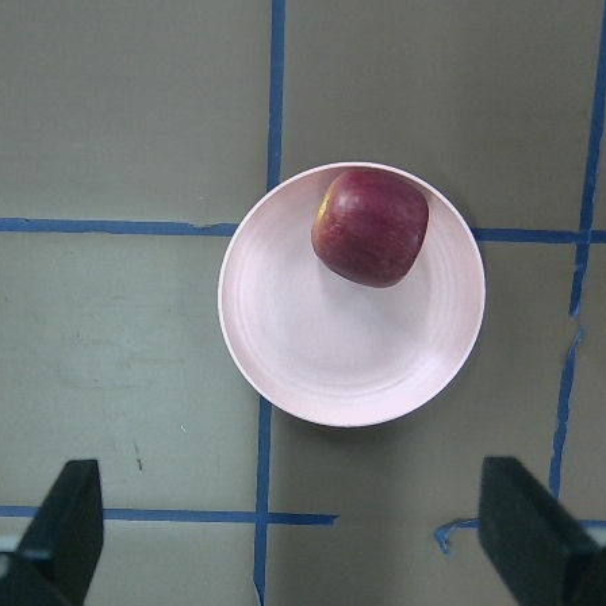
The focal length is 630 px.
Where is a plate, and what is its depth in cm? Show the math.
Position in the image: (342, 352)
Endpoints: (218, 294), (484, 294)
Size in the image = 484 − 218 = 266 px
Real size ≈ 19.7 cm
Depth = focal length × real size ÷ size in the image = 630 × 19.7 ÷ 266 = 46.7 cm
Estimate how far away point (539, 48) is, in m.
0.46
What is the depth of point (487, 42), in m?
0.46
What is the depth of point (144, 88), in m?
0.47
